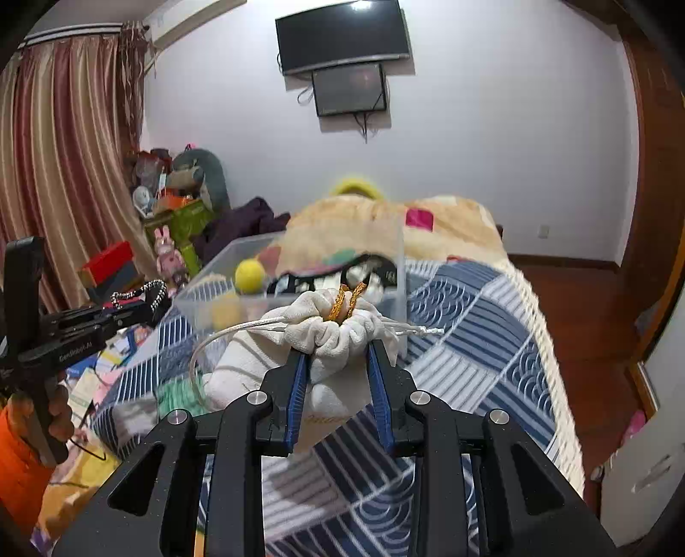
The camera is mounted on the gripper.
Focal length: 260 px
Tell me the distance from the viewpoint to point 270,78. ~1235 millimetres
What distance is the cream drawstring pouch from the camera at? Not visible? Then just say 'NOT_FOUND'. ~105 millimetres
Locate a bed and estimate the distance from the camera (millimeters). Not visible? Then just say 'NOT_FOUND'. 471,309, 246 millimetres
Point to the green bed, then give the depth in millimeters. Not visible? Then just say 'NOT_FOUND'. NOT_FOUND
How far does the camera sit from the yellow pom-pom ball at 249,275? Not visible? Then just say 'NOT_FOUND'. ~362 millimetres
